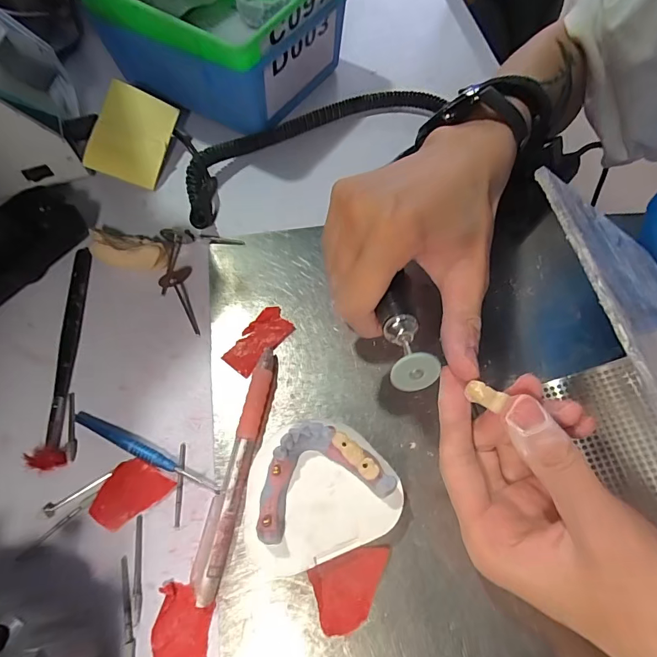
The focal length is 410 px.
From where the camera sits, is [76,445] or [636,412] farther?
[76,445]

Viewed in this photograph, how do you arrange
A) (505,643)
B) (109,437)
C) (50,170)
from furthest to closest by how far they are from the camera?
1. (50,170)
2. (109,437)
3. (505,643)

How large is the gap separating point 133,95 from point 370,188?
246 millimetres

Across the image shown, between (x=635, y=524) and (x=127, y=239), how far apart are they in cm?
32.0

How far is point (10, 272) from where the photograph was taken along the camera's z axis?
27.4cm

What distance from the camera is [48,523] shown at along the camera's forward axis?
216mm

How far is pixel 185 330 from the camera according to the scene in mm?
270

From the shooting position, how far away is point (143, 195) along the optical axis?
32.8 cm

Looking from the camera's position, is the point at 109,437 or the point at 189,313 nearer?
the point at 109,437

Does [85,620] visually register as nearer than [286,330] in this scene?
Yes

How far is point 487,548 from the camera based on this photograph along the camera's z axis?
0.164m

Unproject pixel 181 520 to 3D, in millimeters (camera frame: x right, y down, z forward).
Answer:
(-78, 102, 215)

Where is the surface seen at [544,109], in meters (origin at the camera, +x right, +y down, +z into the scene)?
(0.144, -0.145, 0.272)

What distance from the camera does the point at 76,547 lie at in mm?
210

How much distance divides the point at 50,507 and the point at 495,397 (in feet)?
0.772

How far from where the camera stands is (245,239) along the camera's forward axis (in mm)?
302

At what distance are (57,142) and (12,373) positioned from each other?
0.538 feet

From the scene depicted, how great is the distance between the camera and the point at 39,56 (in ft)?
1.024

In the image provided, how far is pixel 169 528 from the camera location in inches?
8.46

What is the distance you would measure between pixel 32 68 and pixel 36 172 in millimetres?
73

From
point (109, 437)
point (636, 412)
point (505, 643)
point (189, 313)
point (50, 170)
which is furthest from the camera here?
point (50, 170)

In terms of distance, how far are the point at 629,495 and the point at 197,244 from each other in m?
0.303

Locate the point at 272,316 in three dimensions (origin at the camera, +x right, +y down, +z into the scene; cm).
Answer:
(-3.6, -0.8, 26.9)
